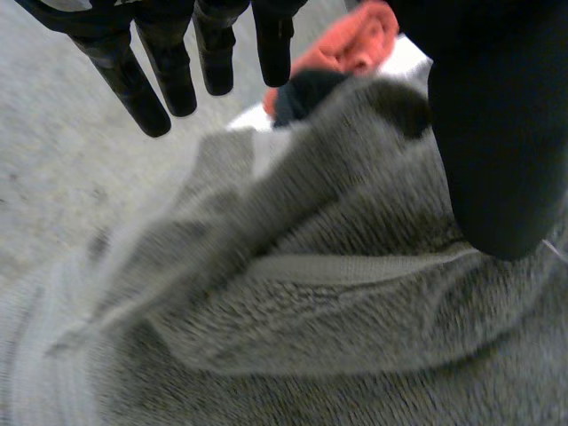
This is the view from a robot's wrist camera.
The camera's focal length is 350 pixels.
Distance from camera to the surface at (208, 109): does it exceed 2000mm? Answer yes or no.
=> no
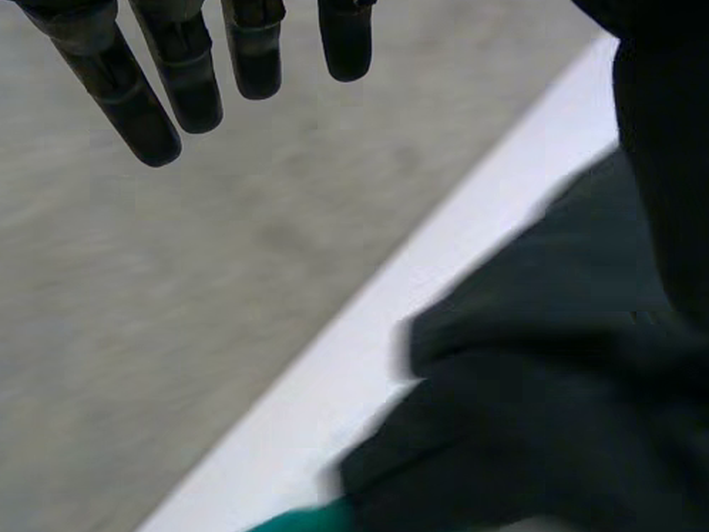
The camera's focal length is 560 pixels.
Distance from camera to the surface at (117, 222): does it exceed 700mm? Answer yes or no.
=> no
